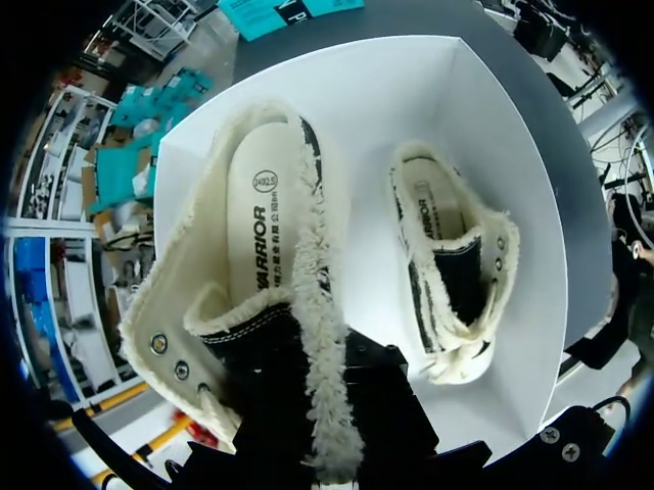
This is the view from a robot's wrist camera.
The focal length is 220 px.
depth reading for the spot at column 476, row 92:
0.115 m
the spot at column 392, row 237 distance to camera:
0.233 m
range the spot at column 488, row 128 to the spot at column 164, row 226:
0.292 m
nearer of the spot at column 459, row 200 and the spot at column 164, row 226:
the spot at column 164, row 226
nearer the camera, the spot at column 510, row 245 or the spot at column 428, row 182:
the spot at column 510, row 245
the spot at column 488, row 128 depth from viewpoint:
0.125 m
